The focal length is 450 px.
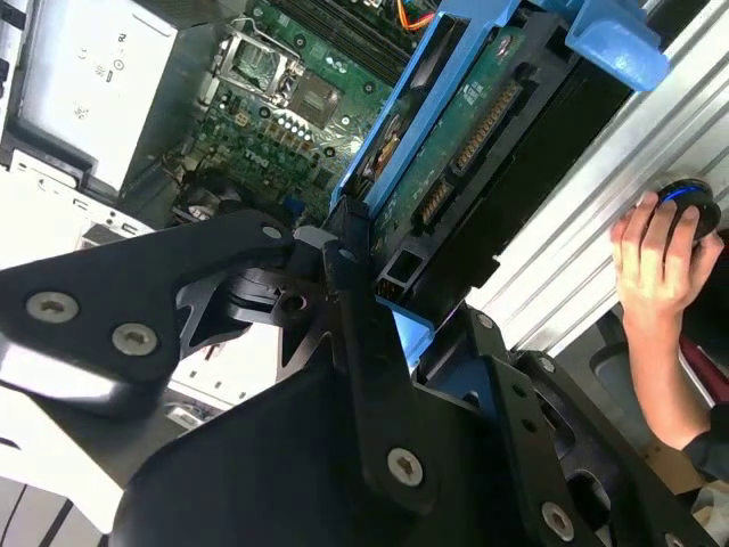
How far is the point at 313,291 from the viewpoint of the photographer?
11.1 cm

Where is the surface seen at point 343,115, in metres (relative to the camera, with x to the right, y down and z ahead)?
(-0.019, -0.153, 0.444)

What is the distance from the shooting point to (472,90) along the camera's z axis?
115 millimetres

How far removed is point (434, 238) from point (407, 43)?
343 millimetres

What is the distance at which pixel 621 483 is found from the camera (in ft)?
0.295

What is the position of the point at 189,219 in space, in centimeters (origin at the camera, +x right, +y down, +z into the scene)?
(-13.4, -4.0, 35.1)

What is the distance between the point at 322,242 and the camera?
0.124 m

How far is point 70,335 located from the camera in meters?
0.063

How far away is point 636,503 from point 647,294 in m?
0.493

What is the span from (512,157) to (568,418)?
0.063 meters

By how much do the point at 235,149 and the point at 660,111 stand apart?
434 millimetres

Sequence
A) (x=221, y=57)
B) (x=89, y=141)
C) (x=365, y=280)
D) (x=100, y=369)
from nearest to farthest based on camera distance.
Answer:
(x=100, y=369), (x=365, y=280), (x=89, y=141), (x=221, y=57)

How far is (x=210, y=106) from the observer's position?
441mm

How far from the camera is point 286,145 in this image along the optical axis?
461mm

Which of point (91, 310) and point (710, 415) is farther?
point (710, 415)

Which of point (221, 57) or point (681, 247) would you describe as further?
point (681, 247)

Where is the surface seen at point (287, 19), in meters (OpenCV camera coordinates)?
(-0.067, -0.224, 0.400)

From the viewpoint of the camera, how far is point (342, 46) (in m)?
0.407

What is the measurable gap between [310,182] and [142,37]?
8.78 inches

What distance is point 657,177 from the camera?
48.9 centimetres

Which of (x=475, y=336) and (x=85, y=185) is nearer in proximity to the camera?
(x=475, y=336)

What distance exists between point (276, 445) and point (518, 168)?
0.265ft

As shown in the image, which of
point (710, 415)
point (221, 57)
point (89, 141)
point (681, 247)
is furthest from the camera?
point (710, 415)
